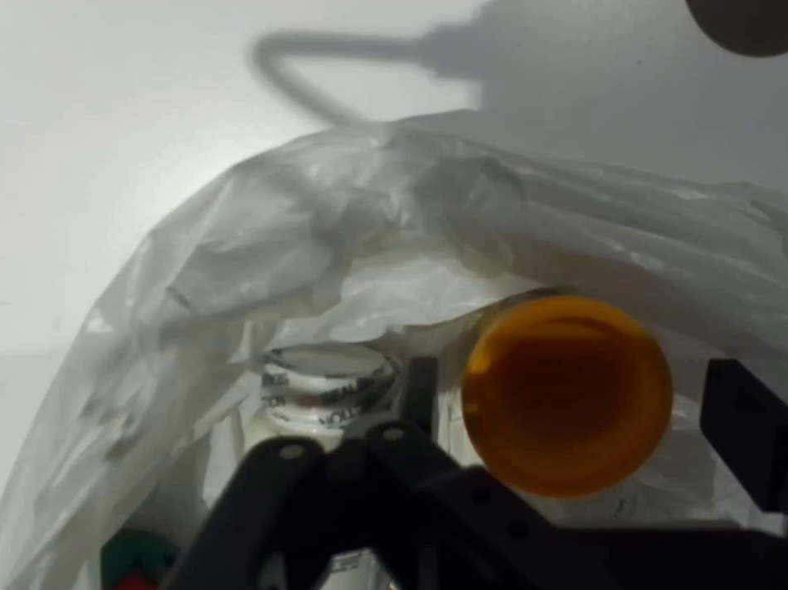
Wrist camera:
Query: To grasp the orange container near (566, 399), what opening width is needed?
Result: I'd say 50 mm.
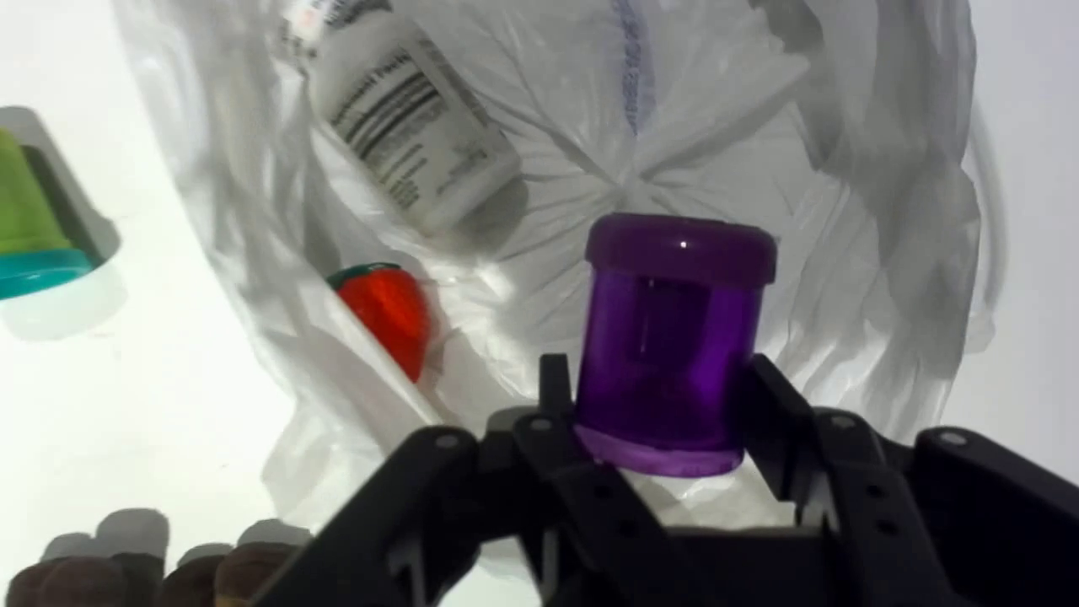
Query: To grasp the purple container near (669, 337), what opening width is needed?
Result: I'd say 39 mm.
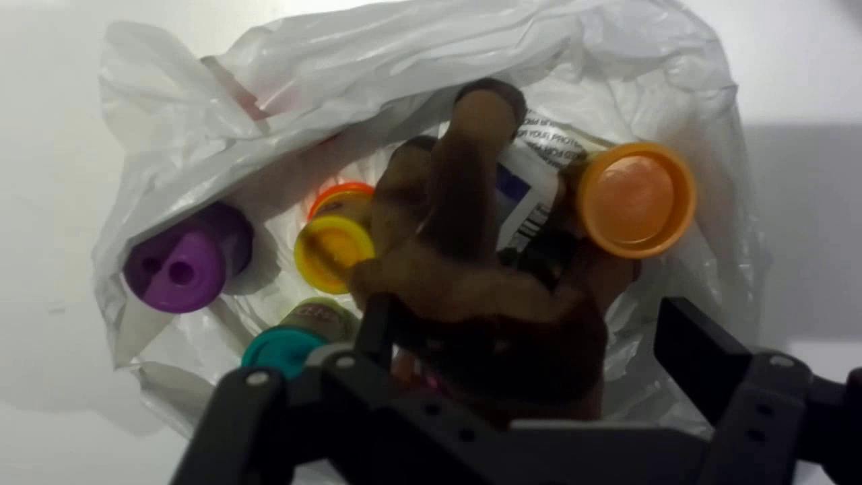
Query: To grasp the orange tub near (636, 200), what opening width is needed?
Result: I'd say 51 mm.
